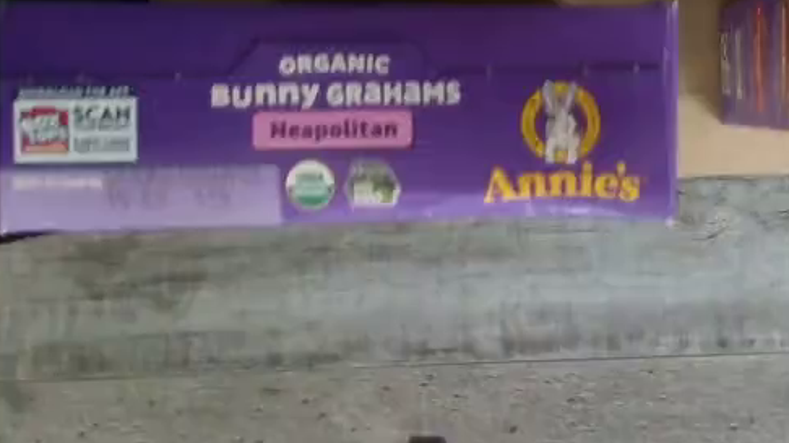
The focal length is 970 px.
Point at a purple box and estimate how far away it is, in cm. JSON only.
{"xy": [150, 117], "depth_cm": 19.6}
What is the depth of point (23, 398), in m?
0.471
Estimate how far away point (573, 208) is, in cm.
19.5
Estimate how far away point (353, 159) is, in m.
0.194
